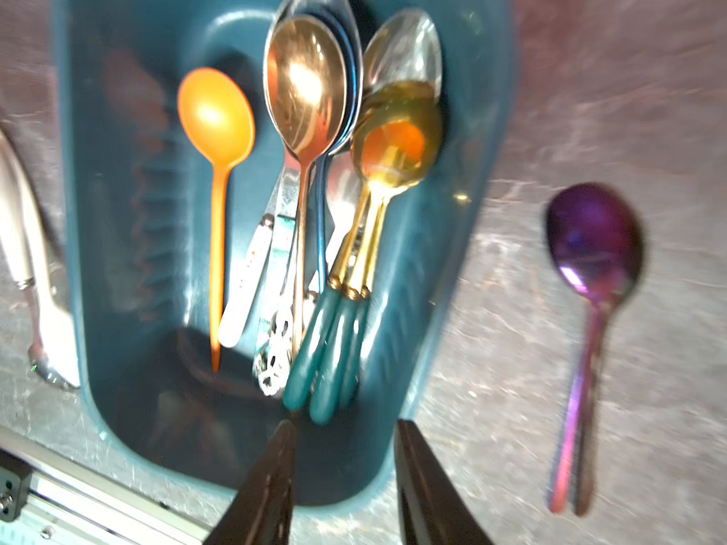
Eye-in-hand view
Operator: To put the dark purple spoon @ column 593, row 225 on the opposite side of the gold spoon @ column 305, row 57 in the camera's view, should it be moved left or right?
Robot: left
Operator: If x-coordinates increased from the right edge toward the left edge, would the dark purple spoon @ column 593, row 225 have a higher x-coordinate than the gold spoon @ column 305, row 57?
Robot: no
Operator: If this picture were rotated 90 degrees counterclockwise, which of the dark purple spoon @ column 593, row 225 or the gold spoon @ column 305, row 57 would be further left?
Robot: the gold spoon
